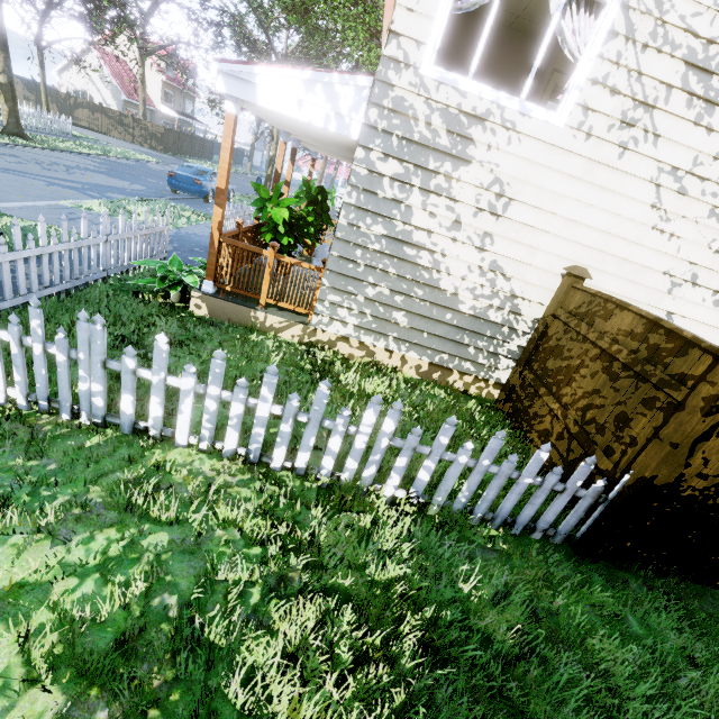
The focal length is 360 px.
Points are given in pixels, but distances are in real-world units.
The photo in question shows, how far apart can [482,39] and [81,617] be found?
21.7 ft

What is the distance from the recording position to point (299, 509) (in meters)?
3.13

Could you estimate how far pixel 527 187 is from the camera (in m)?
5.04

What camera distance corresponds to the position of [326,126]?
15.9ft

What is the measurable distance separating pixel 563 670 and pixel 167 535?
117 inches

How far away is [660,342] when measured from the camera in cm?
362

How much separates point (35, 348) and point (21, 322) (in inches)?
72.3

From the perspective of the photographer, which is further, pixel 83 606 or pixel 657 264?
pixel 657 264

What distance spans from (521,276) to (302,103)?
3962 mm

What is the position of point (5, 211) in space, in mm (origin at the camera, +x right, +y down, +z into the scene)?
(-7965, -3320, 8078)

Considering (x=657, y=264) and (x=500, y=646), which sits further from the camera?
(x=657, y=264)

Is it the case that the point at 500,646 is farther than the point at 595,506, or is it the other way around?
the point at 595,506

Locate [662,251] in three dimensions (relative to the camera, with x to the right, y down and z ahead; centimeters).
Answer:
(449, -161, 533)

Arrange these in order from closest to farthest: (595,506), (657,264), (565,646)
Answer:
(565,646) → (595,506) → (657,264)

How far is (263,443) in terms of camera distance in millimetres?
3711

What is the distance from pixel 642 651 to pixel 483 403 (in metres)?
3.81

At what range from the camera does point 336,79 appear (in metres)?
4.59

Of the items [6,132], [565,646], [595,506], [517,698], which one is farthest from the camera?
[6,132]

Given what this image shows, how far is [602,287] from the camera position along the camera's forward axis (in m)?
5.59

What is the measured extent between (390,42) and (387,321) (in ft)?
11.9

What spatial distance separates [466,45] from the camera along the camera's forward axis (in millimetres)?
7176

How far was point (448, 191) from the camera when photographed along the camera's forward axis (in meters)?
5.09

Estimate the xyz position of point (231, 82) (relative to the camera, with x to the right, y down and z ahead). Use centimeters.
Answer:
(-166, -360, 467)
